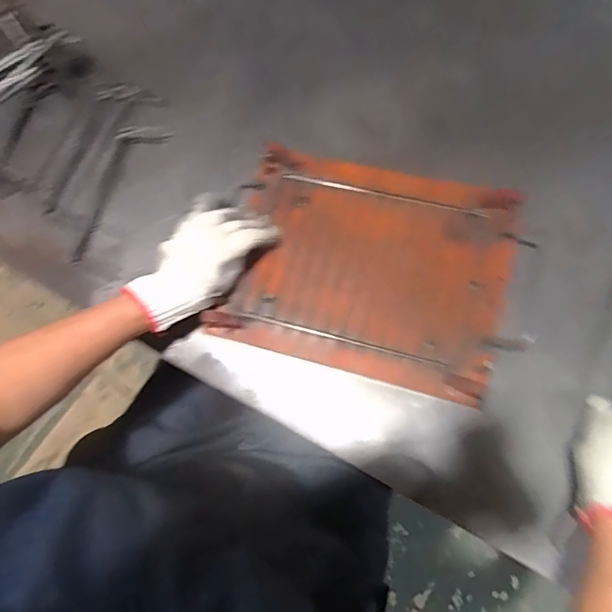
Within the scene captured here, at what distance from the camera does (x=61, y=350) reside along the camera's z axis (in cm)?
41.4

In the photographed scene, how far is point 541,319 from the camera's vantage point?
0.487m

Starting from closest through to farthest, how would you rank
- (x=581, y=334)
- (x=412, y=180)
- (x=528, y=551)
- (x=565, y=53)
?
(x=528, y=551) < (x=581, y=334) < (x=412, y=180) < (x=565, y=53)

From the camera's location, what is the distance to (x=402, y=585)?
101.8cm

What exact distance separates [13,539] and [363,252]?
15.29 inches

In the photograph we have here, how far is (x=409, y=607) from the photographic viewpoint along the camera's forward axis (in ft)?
3.283

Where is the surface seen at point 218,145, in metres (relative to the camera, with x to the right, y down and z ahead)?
(-0.116, -0.214, 0.606)

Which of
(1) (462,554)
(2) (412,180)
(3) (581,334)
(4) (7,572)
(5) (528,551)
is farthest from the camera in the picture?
(1) (462,554)

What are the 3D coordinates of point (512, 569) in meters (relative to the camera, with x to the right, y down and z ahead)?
(0.463, 0.591, 1.020)

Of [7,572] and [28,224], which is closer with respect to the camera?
[7,572]

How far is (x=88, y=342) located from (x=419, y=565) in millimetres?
947

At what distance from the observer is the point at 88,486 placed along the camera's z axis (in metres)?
0.308

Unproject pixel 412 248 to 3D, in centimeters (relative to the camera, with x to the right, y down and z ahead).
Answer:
(11.8, -6.3, 50.3)

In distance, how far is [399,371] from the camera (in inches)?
18.54

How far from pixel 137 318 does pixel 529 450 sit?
41.2 cm

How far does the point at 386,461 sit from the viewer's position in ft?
1.561

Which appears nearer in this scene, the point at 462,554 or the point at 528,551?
the point at 528,551

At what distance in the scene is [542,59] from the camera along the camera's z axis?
769 mm

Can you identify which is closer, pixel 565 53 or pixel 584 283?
pixel 584 283

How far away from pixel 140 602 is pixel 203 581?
38mm

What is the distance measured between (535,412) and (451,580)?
2.469 ft

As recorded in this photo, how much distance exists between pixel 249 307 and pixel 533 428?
32.4 cm

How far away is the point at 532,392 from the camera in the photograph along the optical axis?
18.66 inches
